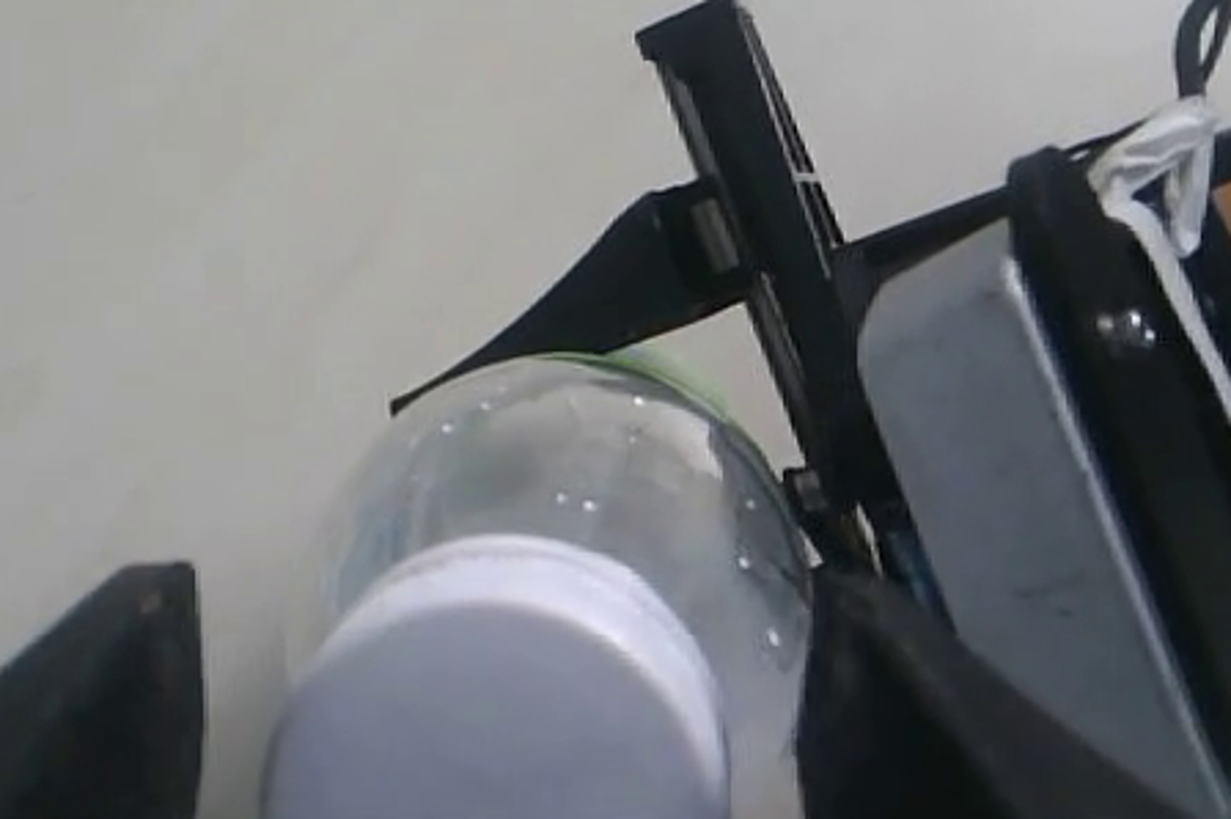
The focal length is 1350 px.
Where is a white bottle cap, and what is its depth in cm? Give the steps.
Location: (498, 781)
Edges: (267, 783), (726, 783)
Size in pixels = 726 - 267 = 459 px
Physical size ~ 3.6 cm
Distance from the camera = focal length * physical size / size in pixels = 1350 * 3.6 / 459 = 10.6 cm
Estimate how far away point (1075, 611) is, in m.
0.158
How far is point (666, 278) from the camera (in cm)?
23.5
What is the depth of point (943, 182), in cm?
35.7
